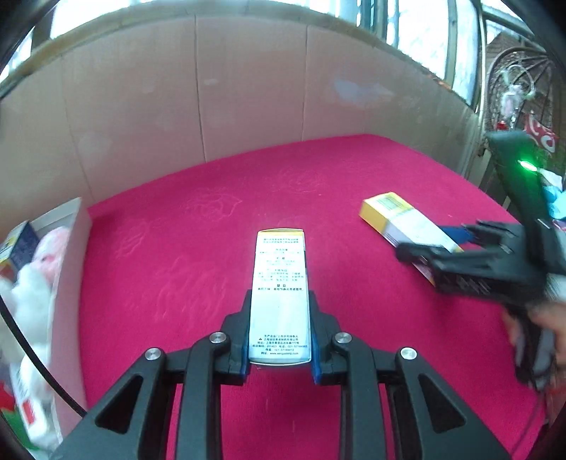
The camera depth at the spot at pixel 393,117 is 0.51 m.
From where the picture was taken, the spot at pixel 307,327 is about 0.08 m away.
The spot at pixel 306,57 has a depth from the camera of 0.29 m.
Given the spot at pixel 203,167 and the spot at pixel 423,269, the farther one from the lens is the spot at pixel 203,167.
